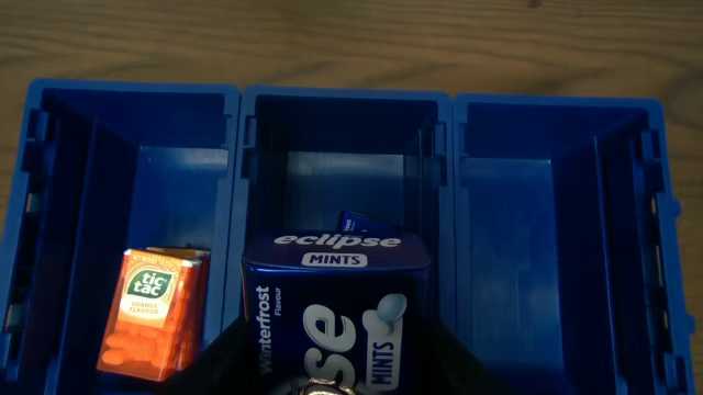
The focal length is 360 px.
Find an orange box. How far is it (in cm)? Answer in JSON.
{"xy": [147, 335], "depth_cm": 18.6}
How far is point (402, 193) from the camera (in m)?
0.242
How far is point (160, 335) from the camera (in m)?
0.186
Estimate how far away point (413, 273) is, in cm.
7.2
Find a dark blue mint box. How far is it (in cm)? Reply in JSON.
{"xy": [335, 285], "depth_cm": 7.1}
